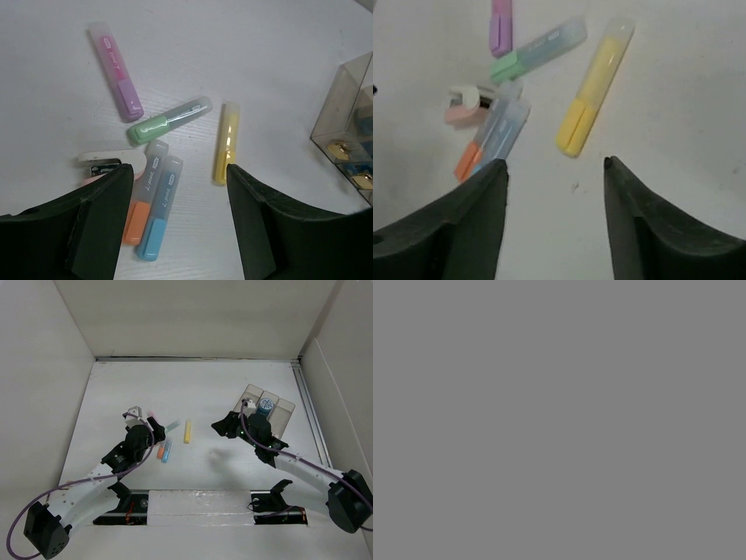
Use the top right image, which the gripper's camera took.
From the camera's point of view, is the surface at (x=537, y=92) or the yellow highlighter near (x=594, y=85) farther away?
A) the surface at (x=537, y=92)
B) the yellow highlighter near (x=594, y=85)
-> A)
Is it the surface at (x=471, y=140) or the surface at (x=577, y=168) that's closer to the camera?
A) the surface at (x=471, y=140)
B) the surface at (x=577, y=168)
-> B)
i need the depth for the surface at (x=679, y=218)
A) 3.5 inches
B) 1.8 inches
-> A)
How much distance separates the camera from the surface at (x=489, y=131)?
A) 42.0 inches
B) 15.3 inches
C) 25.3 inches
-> B)
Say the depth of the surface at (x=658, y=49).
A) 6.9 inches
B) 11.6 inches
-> B)
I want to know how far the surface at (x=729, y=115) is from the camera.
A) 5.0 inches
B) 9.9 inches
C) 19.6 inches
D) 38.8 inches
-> B)
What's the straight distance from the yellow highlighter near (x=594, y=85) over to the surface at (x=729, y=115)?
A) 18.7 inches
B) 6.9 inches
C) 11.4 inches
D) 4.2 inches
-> D)
